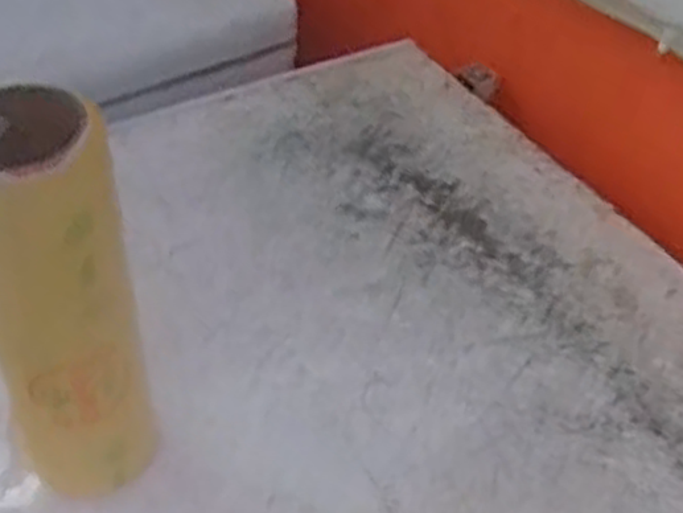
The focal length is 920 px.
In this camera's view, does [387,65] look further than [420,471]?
Yes

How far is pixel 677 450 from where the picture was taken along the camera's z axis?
2.537 feet

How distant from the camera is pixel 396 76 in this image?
1174 mm

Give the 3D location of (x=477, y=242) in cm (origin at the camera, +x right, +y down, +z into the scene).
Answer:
(13.9, -1.4, 95.3)

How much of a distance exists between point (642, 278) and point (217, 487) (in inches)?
18.47

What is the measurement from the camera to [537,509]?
724 millimetres

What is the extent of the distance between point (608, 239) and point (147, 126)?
508mm

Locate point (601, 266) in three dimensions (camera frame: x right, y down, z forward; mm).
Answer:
(258, 10, 932)

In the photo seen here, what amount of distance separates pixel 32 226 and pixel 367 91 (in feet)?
2.262

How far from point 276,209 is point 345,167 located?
11.2 cm

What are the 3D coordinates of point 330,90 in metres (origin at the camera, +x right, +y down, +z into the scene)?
(-0.013, -0.207, 1.149)

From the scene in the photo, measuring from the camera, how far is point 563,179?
3.404 ft

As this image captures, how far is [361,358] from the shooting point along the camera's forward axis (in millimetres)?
827

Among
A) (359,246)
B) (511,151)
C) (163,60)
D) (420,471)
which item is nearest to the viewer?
(420,471)

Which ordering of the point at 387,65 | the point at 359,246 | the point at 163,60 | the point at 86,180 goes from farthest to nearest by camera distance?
the point at 163,60 → the point at 387,65 → the point at 359,246 → the point at 86,180

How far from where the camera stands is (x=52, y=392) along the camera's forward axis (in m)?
0.612

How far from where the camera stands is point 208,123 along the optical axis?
3.478 ft

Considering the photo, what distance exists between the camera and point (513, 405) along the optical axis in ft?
2.609

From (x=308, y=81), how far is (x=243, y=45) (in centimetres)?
26.6

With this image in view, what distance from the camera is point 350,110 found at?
3.654 feet

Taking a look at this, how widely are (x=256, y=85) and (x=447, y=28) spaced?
299mm

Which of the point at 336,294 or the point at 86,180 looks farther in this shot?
the point at 336,294

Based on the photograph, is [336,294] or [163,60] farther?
[163,60]
